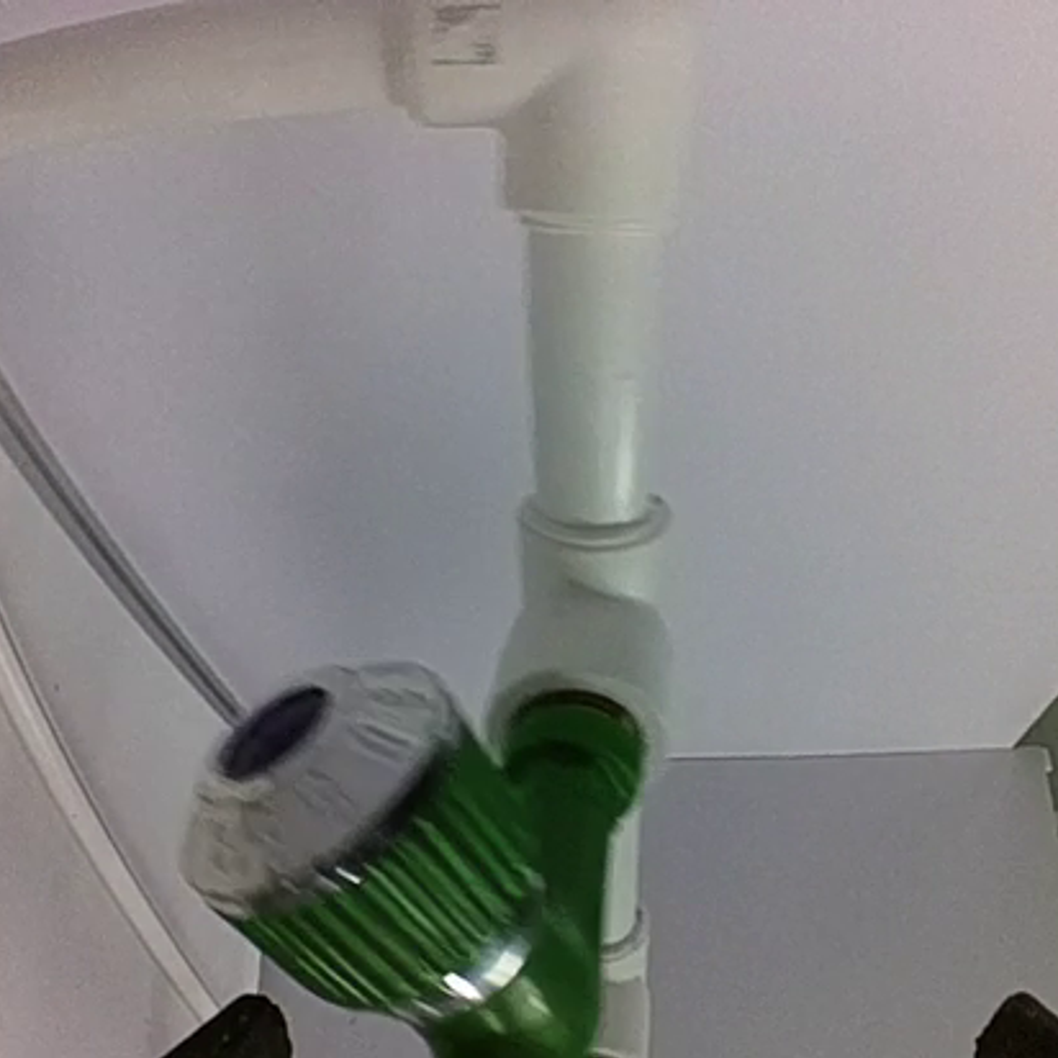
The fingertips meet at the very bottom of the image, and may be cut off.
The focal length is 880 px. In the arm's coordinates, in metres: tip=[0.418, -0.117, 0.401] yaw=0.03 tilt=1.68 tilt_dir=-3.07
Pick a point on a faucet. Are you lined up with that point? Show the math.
Faucet: at (396, 874)
Going straight down, the gripper lands at: (441, 1052)
Offset right in the picture ~ -0.004 m
Offset up in the picture ~ -0.025 m (as if seen from straight overhead; perspective puts the point's pixel above the landing spot)
Picture right, in the arm's axes = (cos(yaw), sin(yaw)) = (cos(0.03), sin(0.03)) = (1.000, 0.030)
Picture up, in the arm's axes = (-sin(yaw), cos(yaw)) = (-0.030, 1.000)
Move = offset right * picture right + offset up * picture up = -0.004 * (1.000, 0.030) + (-0.025) * (-0.030, 1.000) = (-0.003, -0.025) m
New position = tip + move = (0.418, -0.117) + (-0.003, -0.025) = (0.415, -0.142) m
Length of the move = sqrt((-0.003)**2 + (-0.025)**2) = 0.025 m
Lined up (within 0.02 m)? 0.025 >= 0.02, so no
